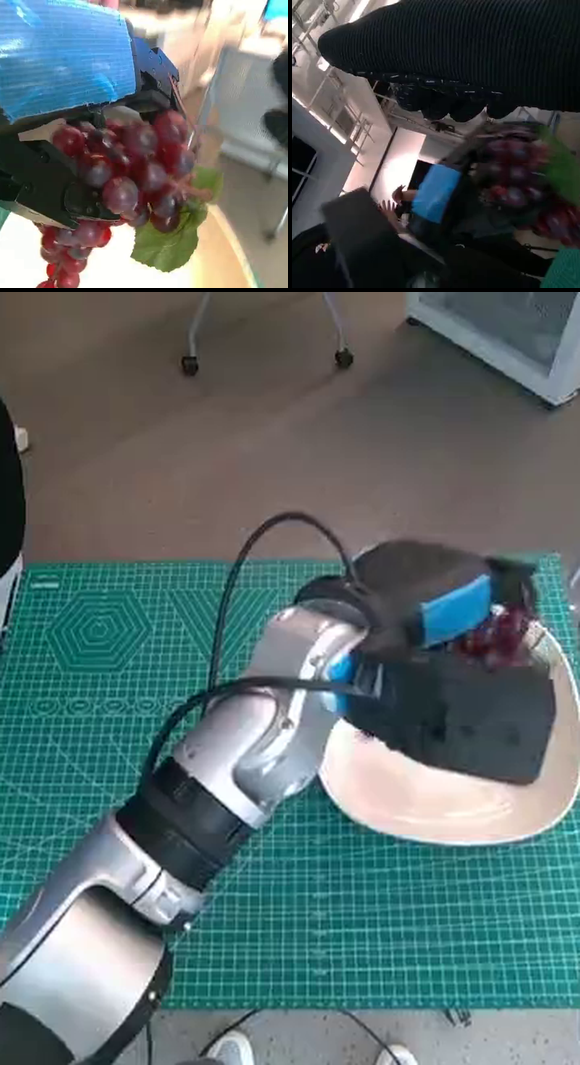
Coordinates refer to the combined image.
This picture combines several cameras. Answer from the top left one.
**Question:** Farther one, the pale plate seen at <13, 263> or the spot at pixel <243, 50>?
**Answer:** My answer is the spot at pixel <243, 50>.

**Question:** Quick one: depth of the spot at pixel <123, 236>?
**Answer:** About 29.3 centimetres.

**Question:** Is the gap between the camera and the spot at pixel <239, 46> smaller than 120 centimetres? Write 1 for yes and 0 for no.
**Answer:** 1

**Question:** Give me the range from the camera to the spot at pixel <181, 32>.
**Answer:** Approximately 175.3 centimetres.

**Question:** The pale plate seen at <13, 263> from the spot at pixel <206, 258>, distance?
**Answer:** That's roughly 19.6 centimetres.

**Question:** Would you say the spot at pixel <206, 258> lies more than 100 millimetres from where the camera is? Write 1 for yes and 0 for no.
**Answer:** 1

